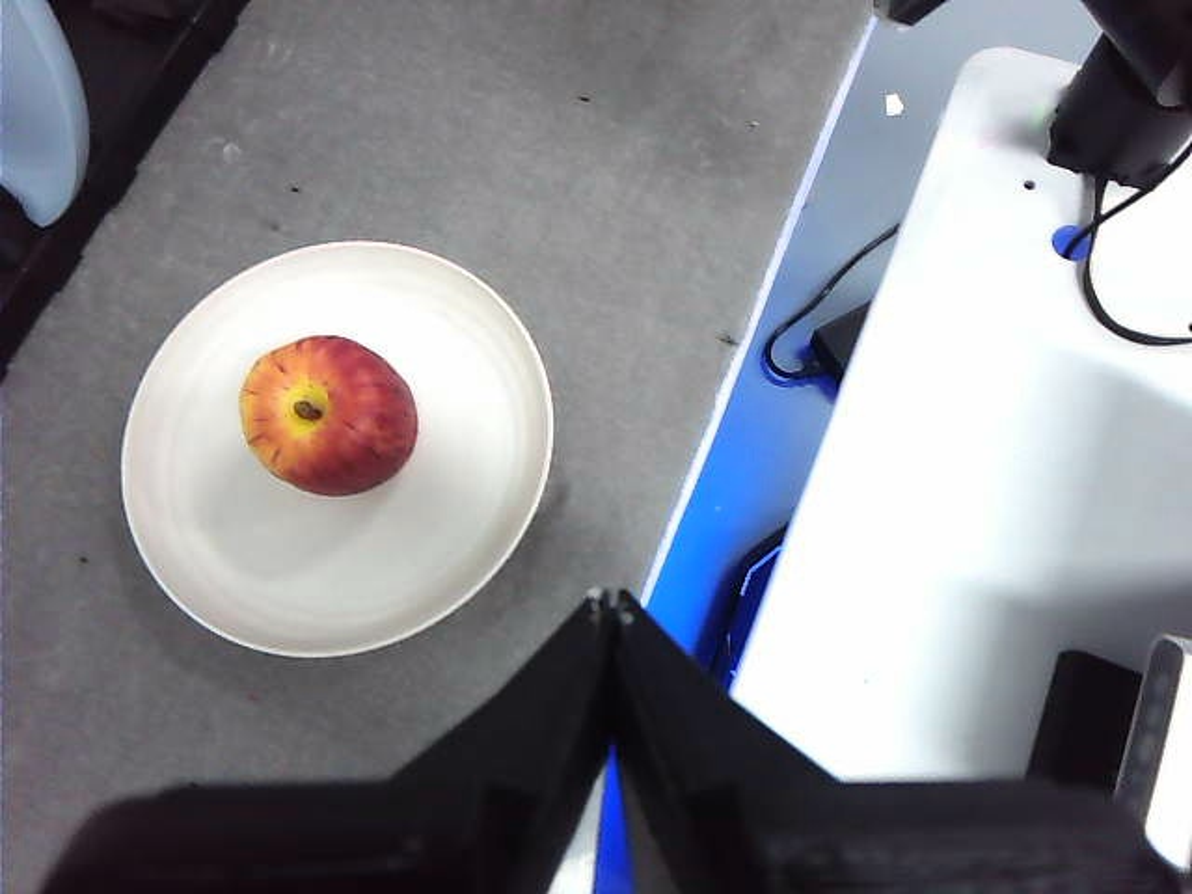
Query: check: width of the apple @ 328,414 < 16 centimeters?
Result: yes
